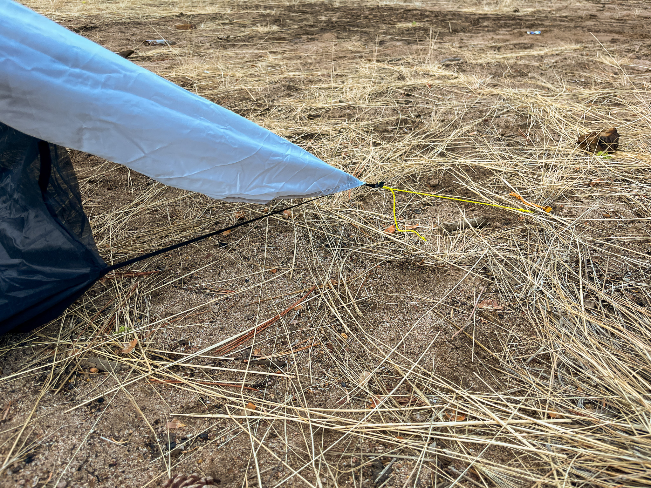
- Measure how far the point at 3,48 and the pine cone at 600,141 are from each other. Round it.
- 108 cm
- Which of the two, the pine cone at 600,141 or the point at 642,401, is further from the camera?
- the pine cone at 600,141
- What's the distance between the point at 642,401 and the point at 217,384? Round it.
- 52 cm
